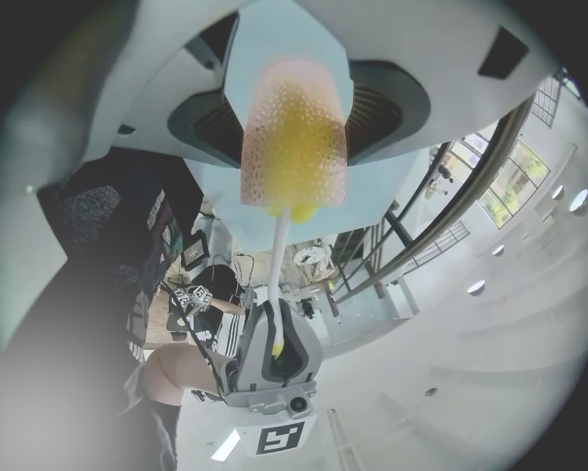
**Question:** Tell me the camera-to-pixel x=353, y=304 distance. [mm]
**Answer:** 4365

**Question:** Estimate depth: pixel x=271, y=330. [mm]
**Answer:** 106

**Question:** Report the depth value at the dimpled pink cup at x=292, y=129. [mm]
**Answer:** 64

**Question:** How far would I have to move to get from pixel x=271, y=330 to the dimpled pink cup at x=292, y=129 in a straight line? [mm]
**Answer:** 147

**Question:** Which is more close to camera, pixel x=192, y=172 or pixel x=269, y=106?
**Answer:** pixel x=269, y=106

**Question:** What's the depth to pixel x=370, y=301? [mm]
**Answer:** 4280

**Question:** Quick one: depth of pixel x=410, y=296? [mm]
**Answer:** 3245

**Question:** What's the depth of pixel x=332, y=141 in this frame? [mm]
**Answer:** 66

